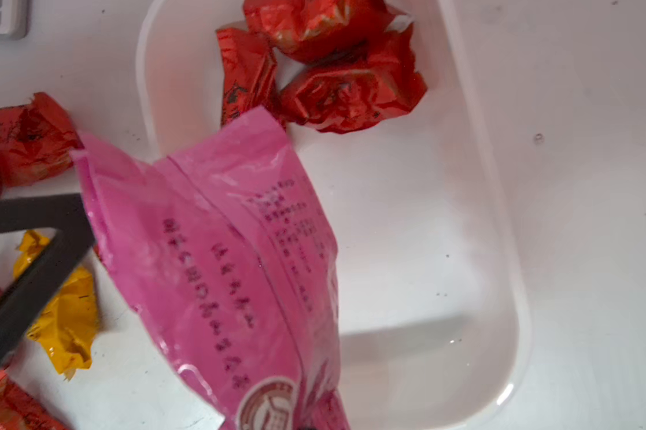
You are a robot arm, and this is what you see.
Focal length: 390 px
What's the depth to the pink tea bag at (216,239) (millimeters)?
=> 88 mm
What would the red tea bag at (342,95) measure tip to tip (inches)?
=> 3.2 in
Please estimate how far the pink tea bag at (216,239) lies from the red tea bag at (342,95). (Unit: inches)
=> 6.4 in
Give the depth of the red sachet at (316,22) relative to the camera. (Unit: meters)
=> 0.218 m
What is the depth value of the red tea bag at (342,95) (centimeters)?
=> 22.5 cm
